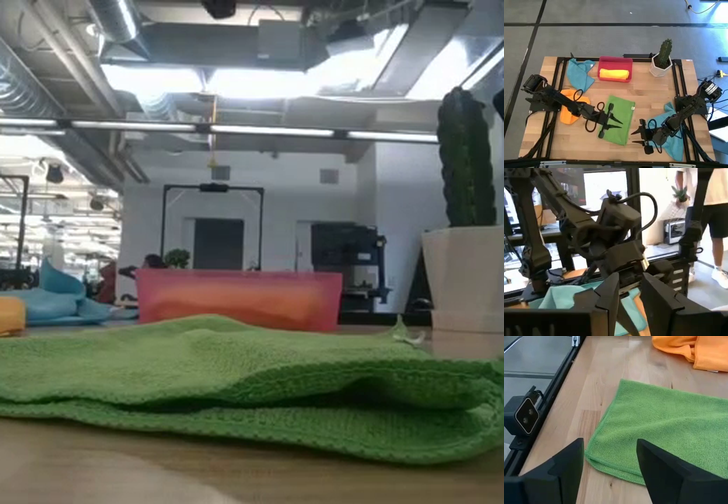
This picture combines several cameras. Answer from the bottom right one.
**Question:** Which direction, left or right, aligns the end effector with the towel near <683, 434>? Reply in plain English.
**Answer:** For alignment with the towel near <683, 434>, the direction of travel is right.

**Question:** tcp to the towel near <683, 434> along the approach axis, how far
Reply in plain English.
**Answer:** Looking down the gripper's axis, the fingertips are behind the towel near <683, 434> by 0.109 m.

